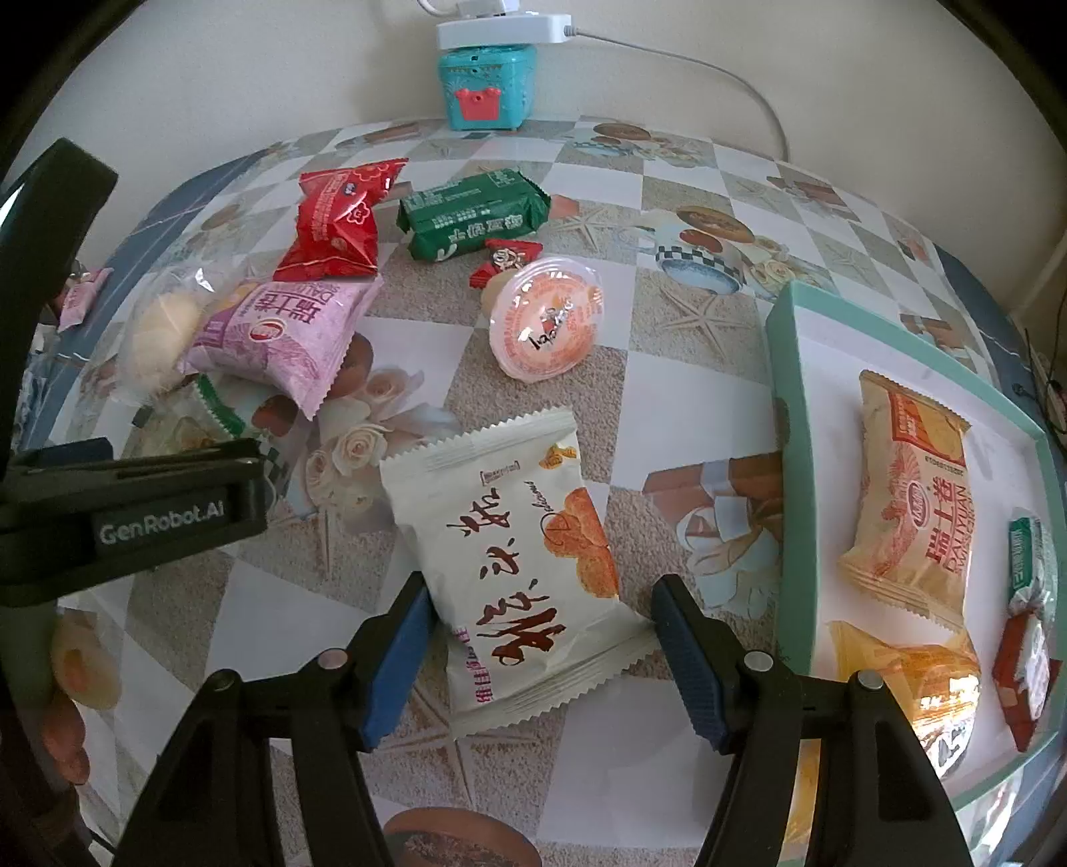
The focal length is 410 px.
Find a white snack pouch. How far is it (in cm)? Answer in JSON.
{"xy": [517, 567], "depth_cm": 10.7}
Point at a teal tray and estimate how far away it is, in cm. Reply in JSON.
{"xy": [791, 467], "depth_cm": 12.9}
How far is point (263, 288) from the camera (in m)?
0.139
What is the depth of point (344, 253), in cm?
17.7
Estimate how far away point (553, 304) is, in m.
0.137
